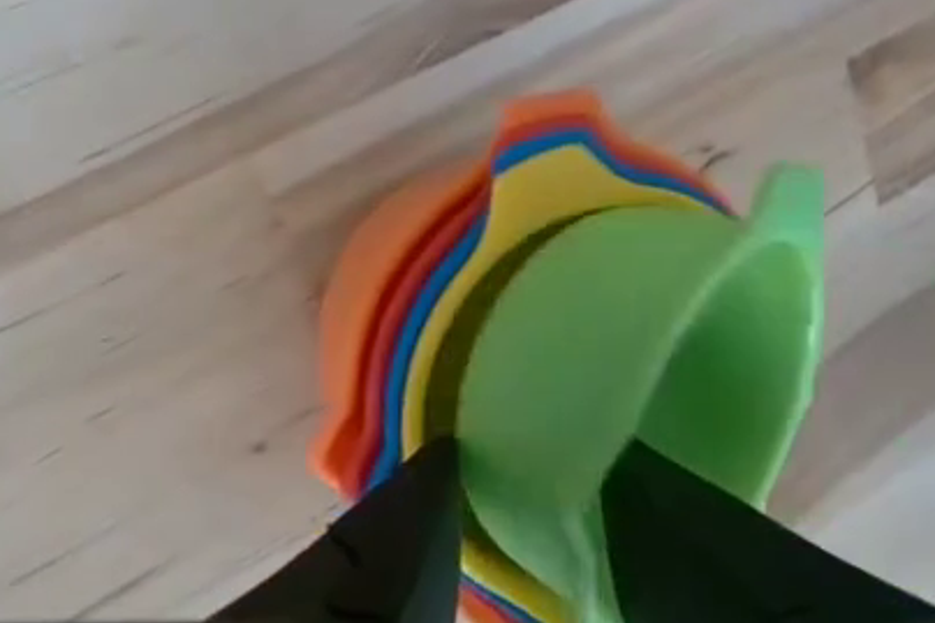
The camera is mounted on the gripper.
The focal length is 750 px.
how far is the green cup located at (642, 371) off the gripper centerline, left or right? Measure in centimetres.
right 1.1

